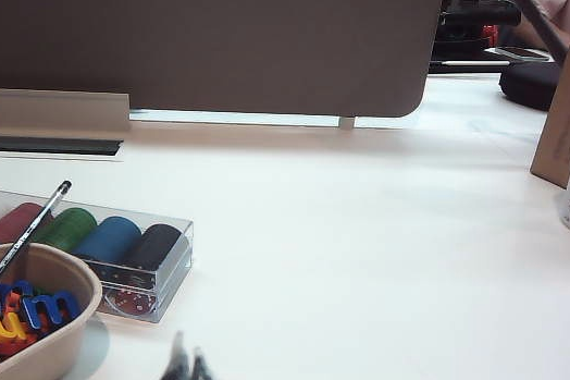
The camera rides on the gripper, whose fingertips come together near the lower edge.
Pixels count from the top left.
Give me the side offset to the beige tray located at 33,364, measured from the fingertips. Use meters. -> 0.101 m left
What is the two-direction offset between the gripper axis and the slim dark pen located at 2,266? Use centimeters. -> 14.7 cm left, then 14.1 cm down
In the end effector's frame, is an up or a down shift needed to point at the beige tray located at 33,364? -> down
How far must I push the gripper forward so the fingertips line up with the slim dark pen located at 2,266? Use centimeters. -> 17.9 cm
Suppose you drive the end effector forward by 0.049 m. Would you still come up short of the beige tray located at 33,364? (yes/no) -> yes
